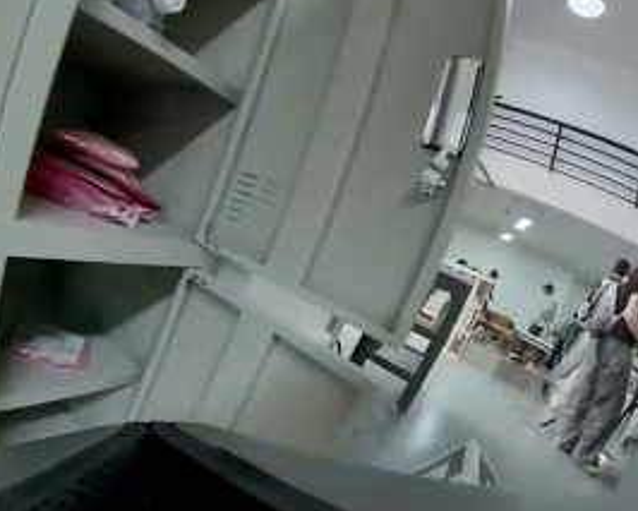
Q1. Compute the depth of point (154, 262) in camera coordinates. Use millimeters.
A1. 370 mm.

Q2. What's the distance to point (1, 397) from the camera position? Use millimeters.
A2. 291 mm from the camera.

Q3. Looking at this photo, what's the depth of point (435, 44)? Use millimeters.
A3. Roughly 351 mm from the viewpoint.

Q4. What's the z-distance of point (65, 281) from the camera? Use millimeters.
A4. The camera is 600 mm from point (65, 281).

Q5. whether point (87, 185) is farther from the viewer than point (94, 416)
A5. no

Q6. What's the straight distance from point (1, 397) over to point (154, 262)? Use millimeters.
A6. About 253 mm, straight-line.

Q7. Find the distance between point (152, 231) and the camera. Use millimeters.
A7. Its depth is about 397 mm.

